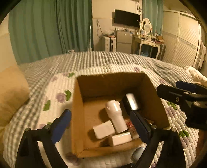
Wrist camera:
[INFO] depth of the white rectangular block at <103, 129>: 0.20 metres
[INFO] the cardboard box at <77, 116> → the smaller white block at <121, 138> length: 0.12 metres
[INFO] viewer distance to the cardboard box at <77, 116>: 0.17 metres
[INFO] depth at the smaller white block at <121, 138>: 0.16 metres
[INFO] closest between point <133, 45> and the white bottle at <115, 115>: the white bottle at <115, 115>
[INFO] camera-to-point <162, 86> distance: 0.09 metres
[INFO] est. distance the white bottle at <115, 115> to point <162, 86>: 0.16 metres
